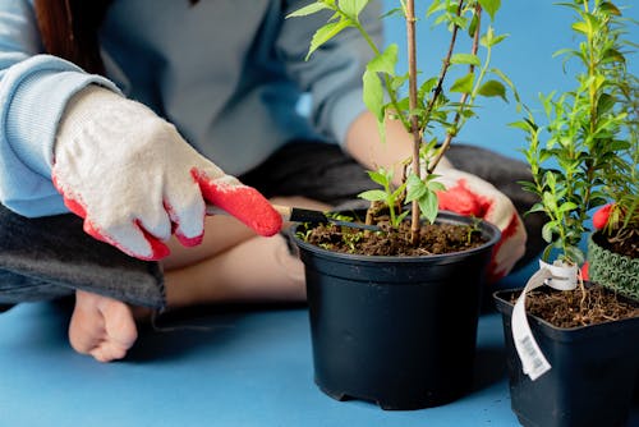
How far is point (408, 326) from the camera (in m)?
1.348
